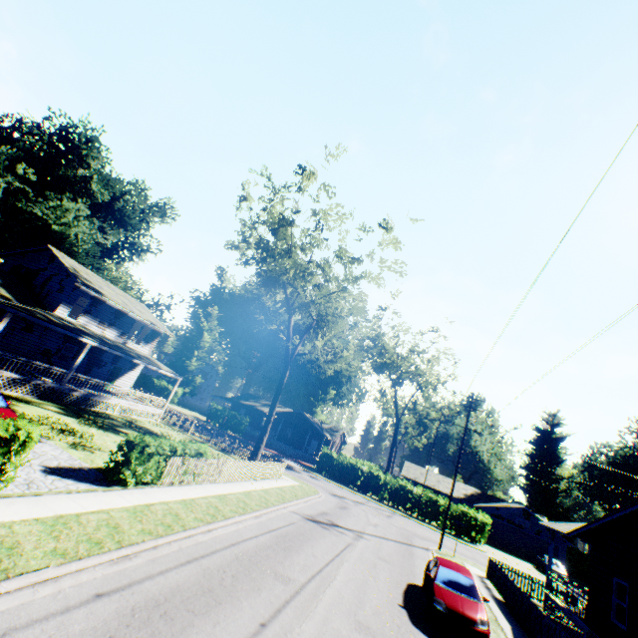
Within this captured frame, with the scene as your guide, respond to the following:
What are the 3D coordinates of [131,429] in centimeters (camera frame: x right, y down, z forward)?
(-1308, 767, 2220)

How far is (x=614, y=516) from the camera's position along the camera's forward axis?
13734 millimetres

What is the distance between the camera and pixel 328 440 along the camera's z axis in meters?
53.6

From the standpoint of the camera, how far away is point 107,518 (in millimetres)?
9094

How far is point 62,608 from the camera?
5.72m

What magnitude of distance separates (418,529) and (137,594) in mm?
28584

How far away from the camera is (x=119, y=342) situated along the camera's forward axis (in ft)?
95.6

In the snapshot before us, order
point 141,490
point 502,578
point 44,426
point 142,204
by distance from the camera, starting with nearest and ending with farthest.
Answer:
point 141,490
point 44,426
point 502,578
point 142,204

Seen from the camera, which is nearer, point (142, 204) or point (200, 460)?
point (200, 460)

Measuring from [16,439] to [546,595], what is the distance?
2702cm

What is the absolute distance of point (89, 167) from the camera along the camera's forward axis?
39.9m

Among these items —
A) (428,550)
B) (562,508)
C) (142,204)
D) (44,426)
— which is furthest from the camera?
(562,508)

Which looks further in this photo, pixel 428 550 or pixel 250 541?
pixel 428 550

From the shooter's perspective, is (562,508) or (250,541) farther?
(562,508)

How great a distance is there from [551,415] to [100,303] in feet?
244

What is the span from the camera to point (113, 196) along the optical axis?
150 feet

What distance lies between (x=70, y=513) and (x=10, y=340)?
798 inches

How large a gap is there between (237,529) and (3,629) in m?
8.39

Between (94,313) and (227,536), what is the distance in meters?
23.5

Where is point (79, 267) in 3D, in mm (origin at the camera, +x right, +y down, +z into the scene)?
(-21220, -4544, 28234)

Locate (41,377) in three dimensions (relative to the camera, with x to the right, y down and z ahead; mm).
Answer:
(-17365, 3648, 19953)

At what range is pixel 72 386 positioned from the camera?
21781 mm

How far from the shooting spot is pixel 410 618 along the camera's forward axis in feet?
35.6
